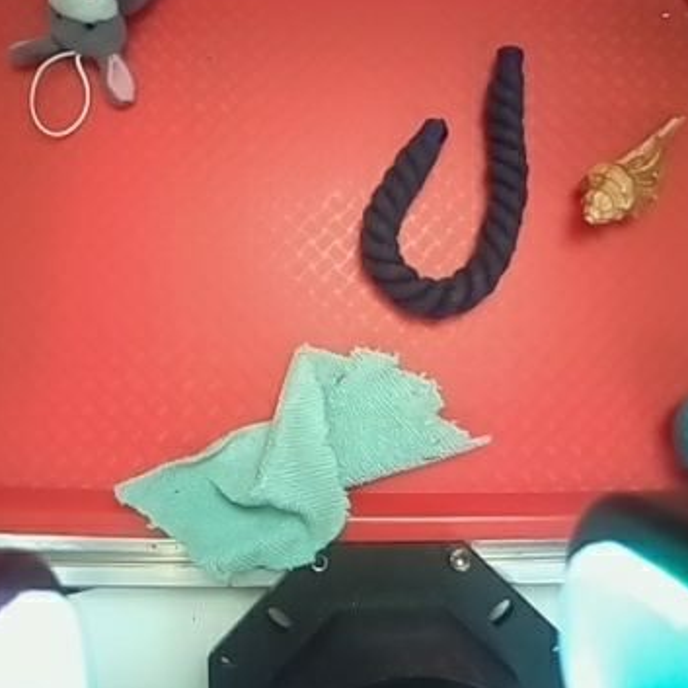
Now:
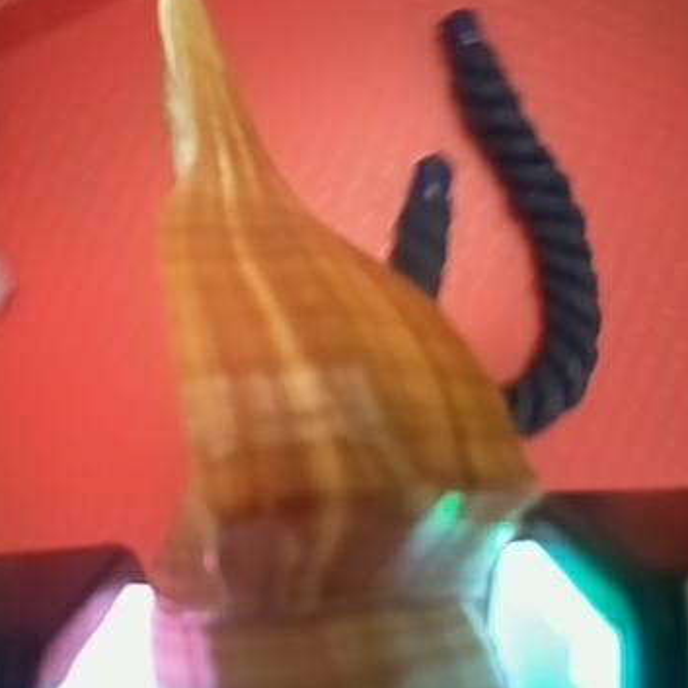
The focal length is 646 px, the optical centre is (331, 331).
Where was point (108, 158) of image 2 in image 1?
[236, 45]
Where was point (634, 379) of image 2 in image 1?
[515, 321]
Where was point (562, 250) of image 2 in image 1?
[504, 207]
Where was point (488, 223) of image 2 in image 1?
[460, 183]
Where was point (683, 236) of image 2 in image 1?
[583, 244]
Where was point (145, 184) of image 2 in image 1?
[253, 70]
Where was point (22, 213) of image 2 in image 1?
[165, 55]
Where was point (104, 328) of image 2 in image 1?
[184, 146]
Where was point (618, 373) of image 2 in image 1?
[507, 312]
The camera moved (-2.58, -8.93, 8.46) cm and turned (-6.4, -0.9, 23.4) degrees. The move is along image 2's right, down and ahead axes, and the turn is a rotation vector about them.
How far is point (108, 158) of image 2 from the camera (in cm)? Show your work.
Same point in image 1: (236, 45)
Lens distortion: small
With the camera's turn undone = (236, 45) rotated by (6.4, 0.9, -23.4) degrees = (115, 21)
Parallax in y = 21 - 158 = -137 px
Pixels from centre = 21 - 331 = -310 px
Depth = (focal length * move down - pixels from centre * move ahead) / parallax = (646 * (-8.93) - (-310) * 8.46) / (-137) = (-5768.78 - (-2622.6)) / (-137) = -3146.18 / (-137) = 23.0 cm
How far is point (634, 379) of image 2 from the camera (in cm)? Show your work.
Same point in image 1: (515, 321)
Lens distortion: small
With the camera's turn undone = (515, 321) rotated by (6.4, 0.9, -23.4) degrees = (494, 174)
Parallax in y = 174 - 379 = -205 px
Pixels from centre = 174 - 331 = -157 px
Depth = (focal length * move down - pixels from centre * move ahead) / parallax = (646 * (-8.93) - (-157) * 8.46) / (-205) = (-5768.78 - (-1328.22)) / (-205) = -4440.56 / (-205) = 21.7 cm
